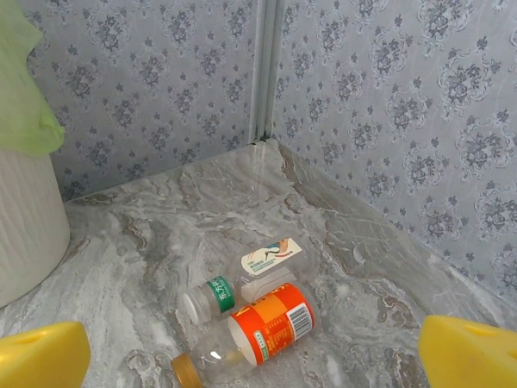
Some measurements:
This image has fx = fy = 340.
What forward distance along the tool axis separates the fingertips from the orange cap located at 188,376? Report lengths in cm. Roughly is fine. 14 cm
Does reaching the orange cap located at 188,376 mean moving the hand left or right? left
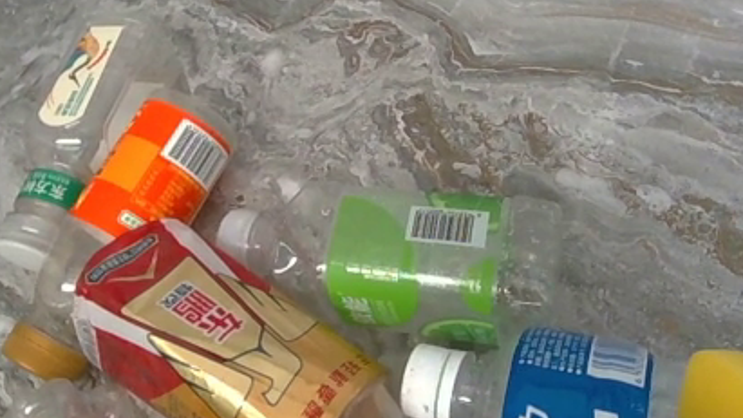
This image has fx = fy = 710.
What forward distance along the tool axis separates the fingertips from the orange-labelled bottle located at 150,169? Report lengths in cm. Roughly is fine. 25 cm
Does reaching the orange-labelled bottle located at 150,169 mean moving the hand left or right? left
